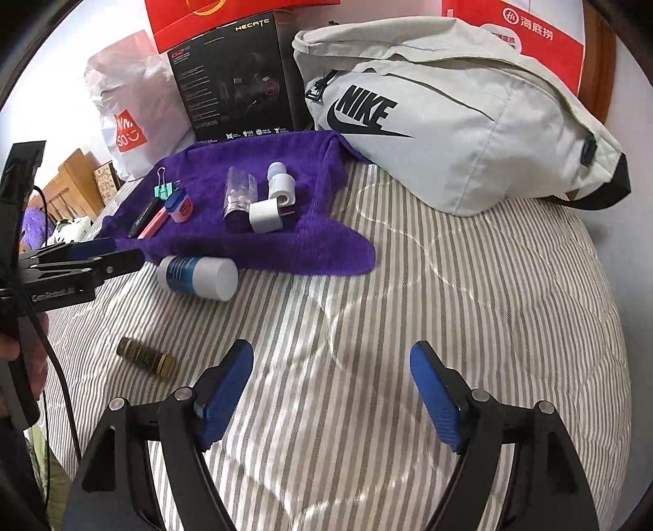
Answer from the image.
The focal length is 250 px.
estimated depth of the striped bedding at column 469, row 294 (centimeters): 19.0
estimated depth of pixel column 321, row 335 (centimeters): 18.4
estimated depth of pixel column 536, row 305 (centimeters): 17.6
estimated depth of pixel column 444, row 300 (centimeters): 18.9
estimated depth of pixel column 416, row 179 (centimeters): 23.8
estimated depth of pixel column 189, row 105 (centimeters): 32.8
